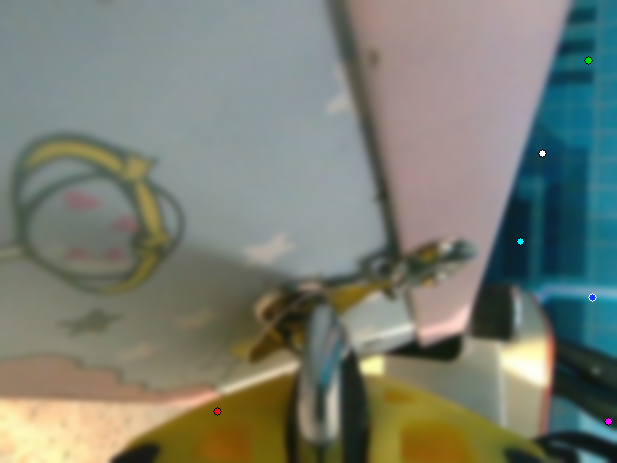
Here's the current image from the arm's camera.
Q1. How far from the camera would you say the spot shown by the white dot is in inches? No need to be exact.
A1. about 23 inches

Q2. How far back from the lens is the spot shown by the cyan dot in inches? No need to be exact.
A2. about 23 inches

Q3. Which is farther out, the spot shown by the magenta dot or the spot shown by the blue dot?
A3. the spot shown by the blue dot

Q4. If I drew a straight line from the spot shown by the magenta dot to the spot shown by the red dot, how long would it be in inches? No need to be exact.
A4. about 18 inches

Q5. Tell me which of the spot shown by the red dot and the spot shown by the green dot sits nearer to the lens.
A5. the spot shown by the red dot

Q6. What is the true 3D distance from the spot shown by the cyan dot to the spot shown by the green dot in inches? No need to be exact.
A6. about 10 inches

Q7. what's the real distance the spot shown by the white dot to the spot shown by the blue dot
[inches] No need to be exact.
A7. about 8 inches

